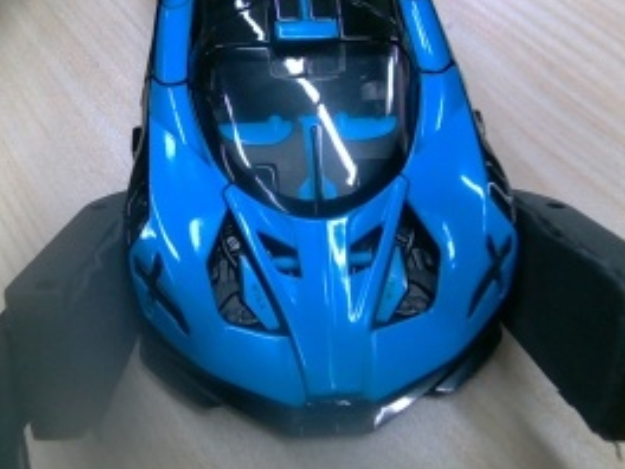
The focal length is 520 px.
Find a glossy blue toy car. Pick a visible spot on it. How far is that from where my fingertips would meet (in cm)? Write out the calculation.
Where the fingertips would meet: at (314, 223), depth ~ 11.2 cm
Glossy blue toy car: at (318, 209), depth ~ 7.8 cm
Ahead = object depth - fingertip depth = 7.8 - 11.2 = -3.4 cm
Right of the fingertips ~ -0.2 cm
Down from the fingertips ~ -0.4 cm
Straight-line distance = sqrt(ahead**2 + right**2 + down**2) = sqrt((-3.4)**2 + (-0.2)**2 + (-0.4)**2) = 3.4 cm
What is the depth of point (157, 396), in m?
0.10
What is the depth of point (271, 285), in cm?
7.4
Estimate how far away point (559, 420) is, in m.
0.09
